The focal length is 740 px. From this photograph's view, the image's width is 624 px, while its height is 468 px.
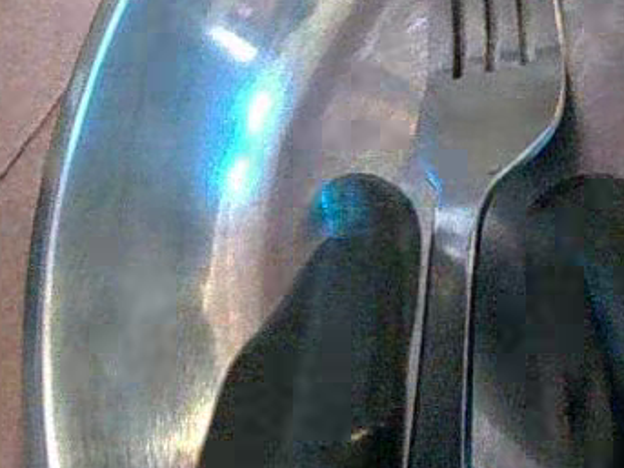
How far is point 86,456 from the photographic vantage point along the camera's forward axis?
11.9cm

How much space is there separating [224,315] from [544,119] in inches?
2.44

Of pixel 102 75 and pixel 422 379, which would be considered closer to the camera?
pixel 422 379

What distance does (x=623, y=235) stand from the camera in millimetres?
76

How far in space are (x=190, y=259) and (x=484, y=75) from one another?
60 mm

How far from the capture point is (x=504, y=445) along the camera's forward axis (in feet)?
0.302

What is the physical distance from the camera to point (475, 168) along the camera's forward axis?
105mm

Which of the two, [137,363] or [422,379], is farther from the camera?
[137,363]

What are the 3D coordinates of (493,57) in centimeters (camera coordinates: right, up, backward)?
(3.0, 2.9, -11.5)

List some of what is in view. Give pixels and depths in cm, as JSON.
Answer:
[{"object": "fork", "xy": [486, 86], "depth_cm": 11.3}]

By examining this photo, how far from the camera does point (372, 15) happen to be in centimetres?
13.4

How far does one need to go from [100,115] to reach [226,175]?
2.4 centimetres

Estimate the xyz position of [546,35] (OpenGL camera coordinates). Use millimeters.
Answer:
(38, 32, -112)

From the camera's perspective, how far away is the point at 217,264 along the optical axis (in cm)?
13.1

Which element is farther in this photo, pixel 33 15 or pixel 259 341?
pixel 33 15

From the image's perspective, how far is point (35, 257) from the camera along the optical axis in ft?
0.418

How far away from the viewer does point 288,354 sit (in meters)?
0.068

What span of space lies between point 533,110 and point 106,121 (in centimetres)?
7.3
